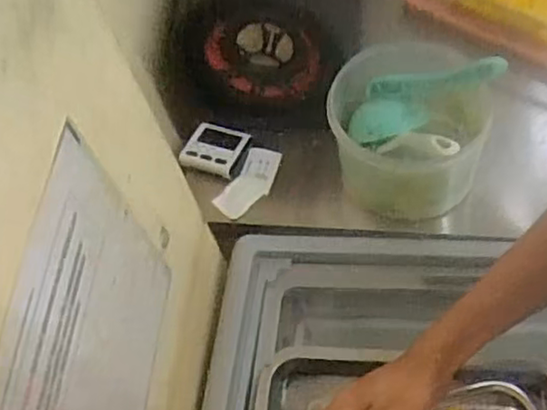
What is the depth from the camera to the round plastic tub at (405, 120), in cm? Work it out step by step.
Edge pixels: (327, 120), (491, 120)
Actual size across the line of sight ~ 18.9 cm
Size in pixels = 491 - 327 = 164 px
Focal length ~ 660 px
Depth = focal length * actual size / size in pixels = 660 * 18.9 / 164 = 76.1 cm
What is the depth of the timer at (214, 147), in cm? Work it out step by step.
Edge pixels: (186, 141), (240, 157)
Actual size across the line of sight ~ 7.0 cm
Size in pixels = sqrt((240 - 186)**2 + (157 - 141)**2) = 56 px
Depth = focal length * actual size / size in pixels = 660 * 7.0 / 56 = 82.5 cm
